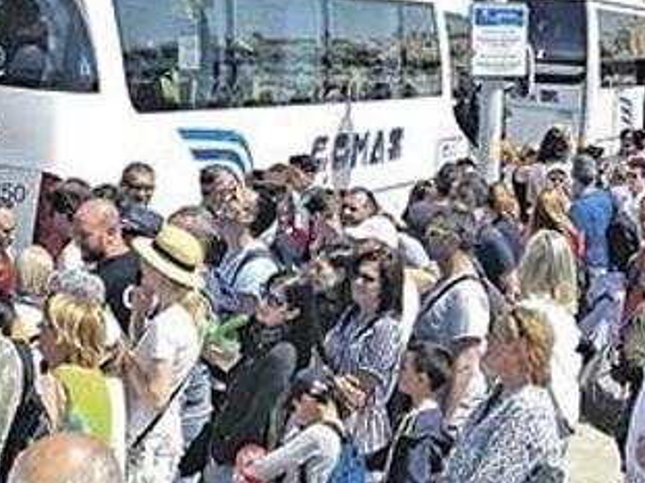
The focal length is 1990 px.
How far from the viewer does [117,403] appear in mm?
6607

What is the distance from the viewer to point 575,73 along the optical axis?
2723 cm

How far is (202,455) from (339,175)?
10250mm

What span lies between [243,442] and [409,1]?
13098mm

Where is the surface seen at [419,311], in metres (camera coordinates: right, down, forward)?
(0.41, 0.30, 8.46)

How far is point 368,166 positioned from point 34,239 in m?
7.61

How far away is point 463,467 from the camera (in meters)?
6.14

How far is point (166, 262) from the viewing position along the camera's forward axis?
7.17 m

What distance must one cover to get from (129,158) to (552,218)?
3.10m

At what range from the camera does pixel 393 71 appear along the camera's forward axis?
1949cm

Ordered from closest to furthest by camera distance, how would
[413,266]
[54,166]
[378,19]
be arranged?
[413,266] → [54,166] → [378,19]

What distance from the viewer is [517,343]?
6131mm

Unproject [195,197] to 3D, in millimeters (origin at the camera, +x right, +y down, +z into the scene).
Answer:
(-852, -297, 13589)

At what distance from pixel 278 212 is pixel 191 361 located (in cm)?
367

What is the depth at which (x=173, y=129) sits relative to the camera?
13.4 meters

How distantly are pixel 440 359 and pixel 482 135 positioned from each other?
10.6m

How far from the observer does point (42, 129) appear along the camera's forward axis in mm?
11828

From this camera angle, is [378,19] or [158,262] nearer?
[158,262]

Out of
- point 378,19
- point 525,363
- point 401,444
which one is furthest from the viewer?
point 378,19

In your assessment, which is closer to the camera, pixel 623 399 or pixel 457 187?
pixel 623 399

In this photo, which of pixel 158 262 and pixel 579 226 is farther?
pixel 579 226

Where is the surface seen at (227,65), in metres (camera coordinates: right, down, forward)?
(-0.70, -1.29, 14.60)

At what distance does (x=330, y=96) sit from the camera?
57.1 ft
